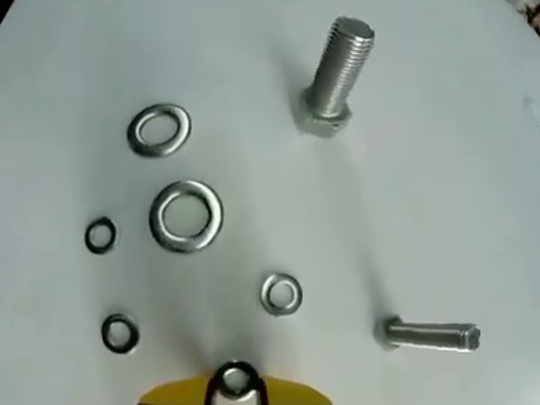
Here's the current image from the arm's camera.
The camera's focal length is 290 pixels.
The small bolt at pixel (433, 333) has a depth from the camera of 0.092 meters.
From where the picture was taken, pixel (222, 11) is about 0.201 meters away.
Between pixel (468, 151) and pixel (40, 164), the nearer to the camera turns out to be pixel (40, 164).
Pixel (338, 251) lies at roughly 0.138 meters from the camera.
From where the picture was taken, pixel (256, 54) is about 0.182 meters away.
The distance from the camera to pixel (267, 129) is 0.158 meters.
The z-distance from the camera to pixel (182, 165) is 0.144 meters.
